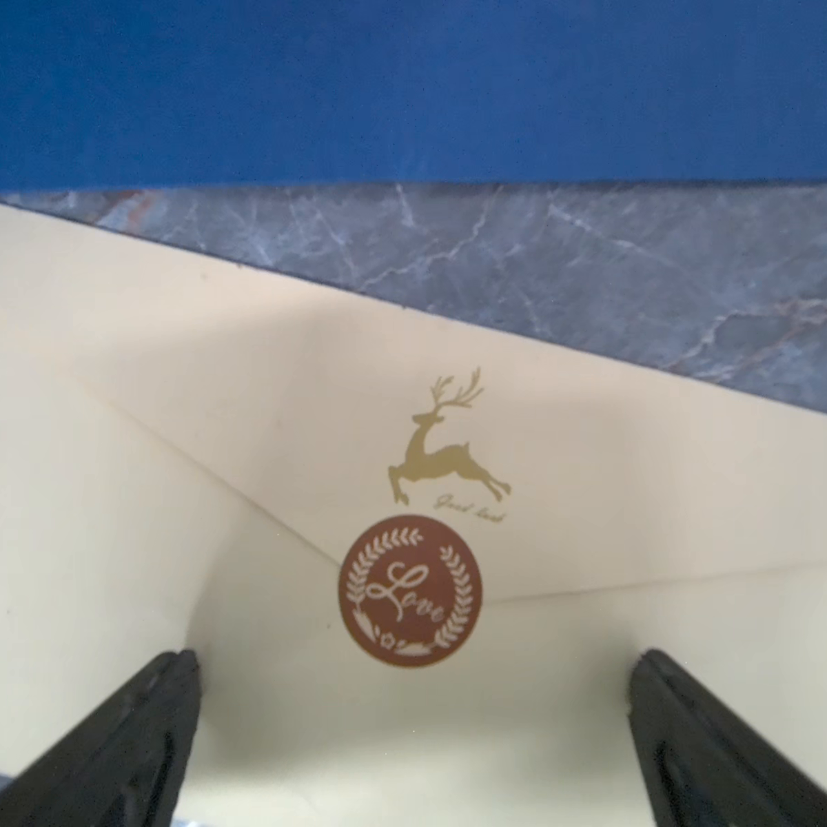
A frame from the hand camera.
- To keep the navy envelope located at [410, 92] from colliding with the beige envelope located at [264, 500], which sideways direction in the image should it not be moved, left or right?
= left
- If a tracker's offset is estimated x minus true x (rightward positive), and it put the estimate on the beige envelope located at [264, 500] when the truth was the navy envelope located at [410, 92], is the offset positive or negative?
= negative
